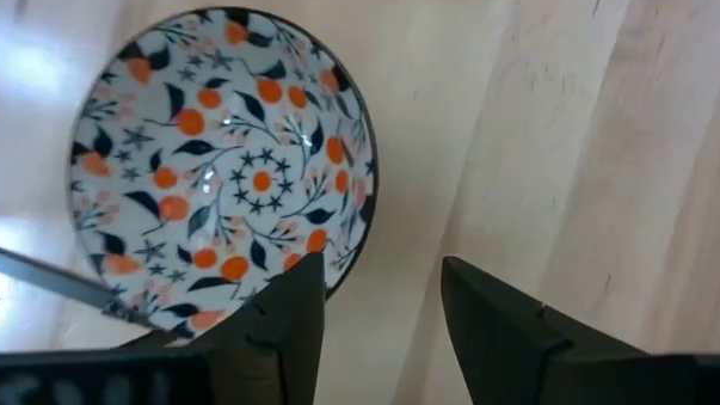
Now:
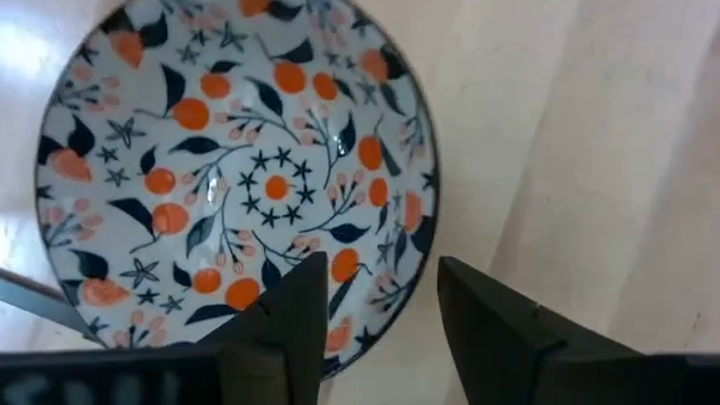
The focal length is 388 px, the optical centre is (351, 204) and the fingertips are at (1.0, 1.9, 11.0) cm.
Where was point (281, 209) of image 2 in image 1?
[265, 199]
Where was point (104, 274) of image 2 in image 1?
[122, 251]
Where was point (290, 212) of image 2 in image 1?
[273, 201]
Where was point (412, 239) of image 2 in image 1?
[359, 214]
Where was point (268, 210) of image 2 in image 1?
[255, 200]
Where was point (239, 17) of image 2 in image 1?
[226, 44]
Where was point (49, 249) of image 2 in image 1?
[80, 230]
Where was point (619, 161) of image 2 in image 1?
[542, 155]
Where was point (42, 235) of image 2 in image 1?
[73, 220]
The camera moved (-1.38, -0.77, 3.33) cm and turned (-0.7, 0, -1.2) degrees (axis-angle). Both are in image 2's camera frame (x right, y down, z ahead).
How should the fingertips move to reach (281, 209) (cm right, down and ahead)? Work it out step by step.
Same point in image 1: (265, 199)
Lens distortion: small
Without the rotation = (265, 199) rotated by (0.7, 0, 1.2) degrees = (265, 192)
Parallax in y = 192 - 209 = -17 px
Pixels from centre = 192 - 204 = -12 px
Depth = (focal length × move down - pixels from centre × move ahead) / parallax = (388 × (-0.77) - (-12) × 3.33) / (-17) = (-298.76 - (-39.96)) / (-17) = -258.8 / (-17) = 15.2 cm
Right of the camera = (x - centre x) × depth / focal length = (281 - 351) × 15.2 / 388 = -2.7 cm
Down from the camera = (y - centre y) × depth / focal length = (209 - 204) × 15.2 / 388 = 0.2 cm
From the fingertips = (right, down, depth) - fingertips = (-2.7, 0.2, 15.2) - (1.0, 1.9, 11.0) = (-3.7, -1.7, 4.2) cm
Between the fingers? no
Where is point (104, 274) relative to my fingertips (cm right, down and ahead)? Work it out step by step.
Same point in image 1: (122, 251)
Lens distortion: small
Without the rotation = (122, 251) rotated by (0.7, 0, 1.2) degrees = (121, 241)
Parallax in y = 241 - 274 = -33 px
Pixels from centre = 241 - 204 = 37 px
Depth = (focal length × move down - pixels from centre × move ahead) / parallax = (388 × (-0.77) - 37 × 3.33) / (-33) = (-298.76 - 123.21) / (-33) = -421.97 / (-33) = 12.8 cm
Right of the camera ≈ -8.3 cm
Down from the camera ≈ 2.3 cm
From the fingertips = (right, down, depth) - fingertips = (-8.3, 2.3, 12.8) - (1.0, 1.9, 11.0) = (-9.3, 0.4, 1.8) cm
Between the fingers? no
